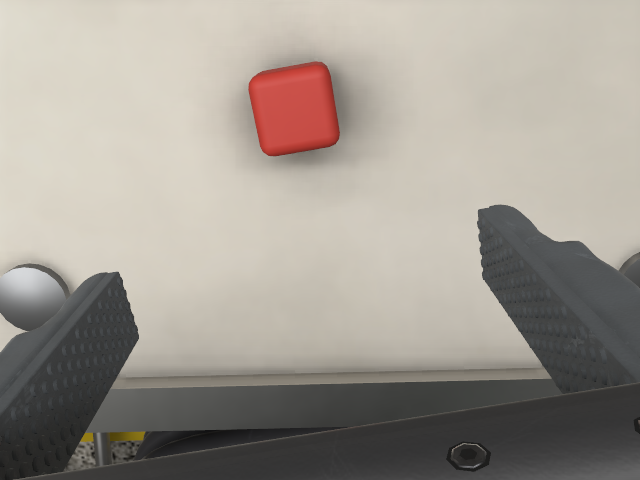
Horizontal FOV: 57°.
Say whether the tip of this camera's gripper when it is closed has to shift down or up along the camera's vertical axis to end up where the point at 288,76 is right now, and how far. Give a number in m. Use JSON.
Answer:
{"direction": "up", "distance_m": 0.084}

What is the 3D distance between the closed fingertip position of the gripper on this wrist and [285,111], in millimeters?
108

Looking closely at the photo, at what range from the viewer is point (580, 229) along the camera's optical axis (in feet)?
1.073

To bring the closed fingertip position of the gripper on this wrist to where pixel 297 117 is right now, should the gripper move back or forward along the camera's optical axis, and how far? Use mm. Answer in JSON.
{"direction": "forward", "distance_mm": 83}

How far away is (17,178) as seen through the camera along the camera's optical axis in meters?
0.316

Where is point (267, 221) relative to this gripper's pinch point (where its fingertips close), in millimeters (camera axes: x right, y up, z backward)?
(-23, 21, -139)

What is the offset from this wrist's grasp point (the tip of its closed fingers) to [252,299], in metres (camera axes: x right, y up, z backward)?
(-0.033, -0.023, -0.155)

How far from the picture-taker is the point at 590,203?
0.322 meters

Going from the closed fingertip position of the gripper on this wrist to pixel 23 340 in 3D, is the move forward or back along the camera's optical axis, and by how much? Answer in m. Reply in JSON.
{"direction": "back", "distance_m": 0.041}

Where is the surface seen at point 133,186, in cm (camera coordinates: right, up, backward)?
(-10.0, 2.9, -31.7)

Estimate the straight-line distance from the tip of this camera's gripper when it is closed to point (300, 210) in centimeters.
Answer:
14.0

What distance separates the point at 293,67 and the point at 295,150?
0.038 metres

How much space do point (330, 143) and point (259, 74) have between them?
4.4cm

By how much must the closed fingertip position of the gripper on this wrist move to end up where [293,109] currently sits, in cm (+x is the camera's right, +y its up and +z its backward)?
(-0.7, 7.0, -8.2)

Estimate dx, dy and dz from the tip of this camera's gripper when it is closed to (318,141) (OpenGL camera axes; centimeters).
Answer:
(0.5, 5.6, -8.7)

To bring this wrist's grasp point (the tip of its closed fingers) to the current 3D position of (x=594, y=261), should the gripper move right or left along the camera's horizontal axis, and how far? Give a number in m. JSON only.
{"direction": "right", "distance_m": 0.066}

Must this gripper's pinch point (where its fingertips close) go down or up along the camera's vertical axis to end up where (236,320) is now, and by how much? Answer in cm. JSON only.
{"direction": "down", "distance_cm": 3.6}

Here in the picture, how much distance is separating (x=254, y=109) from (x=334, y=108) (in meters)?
0.036

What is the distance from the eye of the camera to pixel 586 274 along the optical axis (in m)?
0.124

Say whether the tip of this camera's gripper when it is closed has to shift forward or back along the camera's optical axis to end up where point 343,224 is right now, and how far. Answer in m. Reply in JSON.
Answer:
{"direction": "forward", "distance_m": 0.140}
